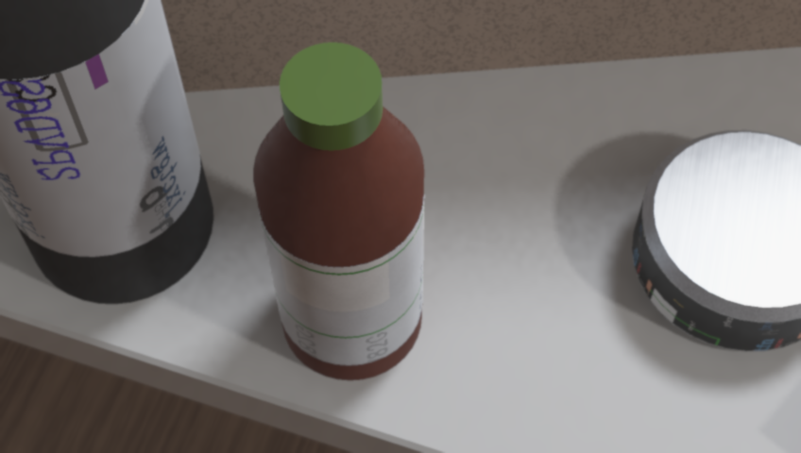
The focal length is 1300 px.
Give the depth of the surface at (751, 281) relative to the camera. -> About 482 millimeters.
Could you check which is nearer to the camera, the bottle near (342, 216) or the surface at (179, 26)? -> The bottle near (342, 216).
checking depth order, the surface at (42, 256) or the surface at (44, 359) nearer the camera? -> The surface at (42, 256).
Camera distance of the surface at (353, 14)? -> About 534 millimeters.
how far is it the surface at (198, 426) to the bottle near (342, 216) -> About 800 millimeters.
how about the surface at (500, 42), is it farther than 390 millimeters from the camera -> Yep.
